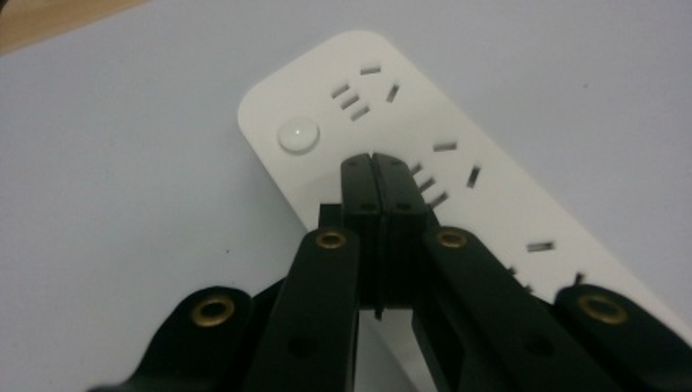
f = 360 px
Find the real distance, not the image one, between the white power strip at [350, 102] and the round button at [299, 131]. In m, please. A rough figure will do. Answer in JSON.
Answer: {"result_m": 0.02}
